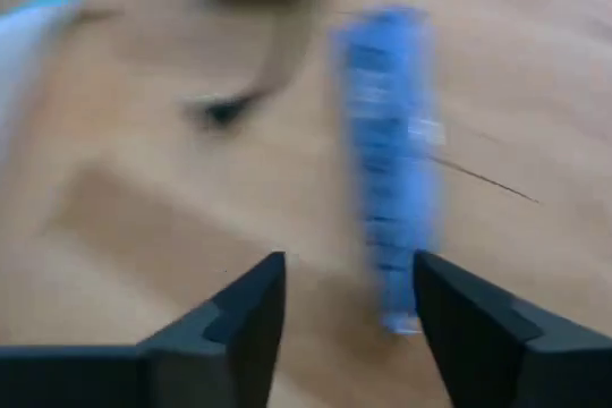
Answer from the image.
What move in the plane at right angles to the fingers makes the tool tip face the blue card pack head-on? Measure in inches. Positive means left and up.
-0.5, 2.5

How much farther forward along the gripper's pointing direction is the blue card pack than the fingertips? Measure in inches.
1.6

